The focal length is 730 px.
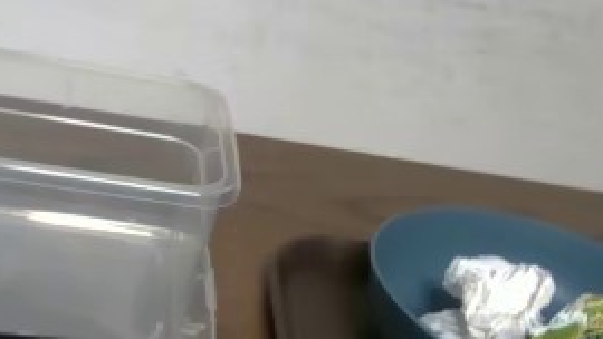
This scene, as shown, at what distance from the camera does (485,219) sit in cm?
47.5

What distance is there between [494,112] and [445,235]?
22.6 cm

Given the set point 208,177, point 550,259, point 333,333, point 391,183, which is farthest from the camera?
point 391,183

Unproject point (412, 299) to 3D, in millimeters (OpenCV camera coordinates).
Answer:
(63, 77, 432)

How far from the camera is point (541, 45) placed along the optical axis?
24.97 inches

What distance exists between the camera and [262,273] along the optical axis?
17.43 inches

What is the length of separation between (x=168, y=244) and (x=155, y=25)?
0.984 ft

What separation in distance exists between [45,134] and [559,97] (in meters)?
0.444

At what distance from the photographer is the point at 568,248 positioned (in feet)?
1.552

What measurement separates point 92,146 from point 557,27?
40.6 cm

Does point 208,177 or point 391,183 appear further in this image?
point 391,183

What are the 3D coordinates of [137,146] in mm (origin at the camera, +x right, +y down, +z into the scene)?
(-92, -13, 398)

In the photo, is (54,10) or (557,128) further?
(557,128)

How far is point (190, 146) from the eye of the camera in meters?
0.387

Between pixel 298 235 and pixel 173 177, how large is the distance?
12.8cm

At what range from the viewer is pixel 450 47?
623 mm

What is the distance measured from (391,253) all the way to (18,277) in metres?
0.208

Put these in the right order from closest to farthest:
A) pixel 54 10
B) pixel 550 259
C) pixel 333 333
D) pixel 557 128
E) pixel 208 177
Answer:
pixel 208 177, pixel 333 333, pixel 550 259, pixel 54 10, pixel 557 128

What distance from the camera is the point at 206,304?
391mm

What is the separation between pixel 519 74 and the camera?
0.642 metres

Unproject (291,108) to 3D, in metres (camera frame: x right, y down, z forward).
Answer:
(-0.011, -0.050, 0.624)

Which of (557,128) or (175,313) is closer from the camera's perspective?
(175,313)

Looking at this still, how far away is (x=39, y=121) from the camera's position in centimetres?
39.7
